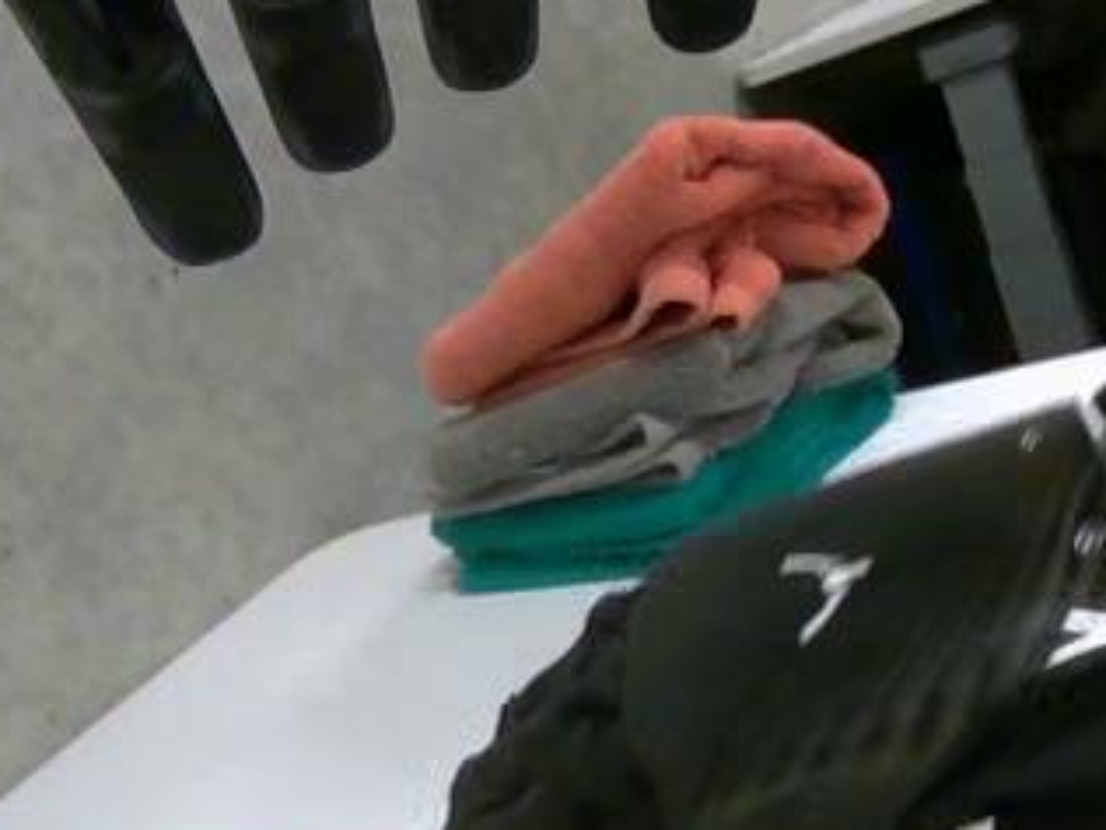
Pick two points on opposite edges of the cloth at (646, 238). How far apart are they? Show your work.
Physical size ≈ 19.0 cm
Opposite edges: (486, 287), (868, 172)
Size in pixels = √((868 - 486)² + (287 - 172)²) = 399 px
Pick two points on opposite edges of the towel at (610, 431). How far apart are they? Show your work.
Physical size ≈ 25.7 cm
Opposite edges: (436, 502), (894, 318)
Size in pixels = √((894 - 436)² + (502 - 318)²) = 494 px
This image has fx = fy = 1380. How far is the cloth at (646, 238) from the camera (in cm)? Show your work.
Depth = focal length · physical size / size in pixels = 1380 · 19.0 / 399 = 65.7 cm
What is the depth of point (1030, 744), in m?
0.217
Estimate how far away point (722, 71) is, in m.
1.711
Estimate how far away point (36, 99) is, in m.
0.836
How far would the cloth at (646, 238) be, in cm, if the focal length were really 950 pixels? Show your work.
Depth = focal length · physical size / size in pixels = 950 · 19.0 / 399 = 45.2 cm
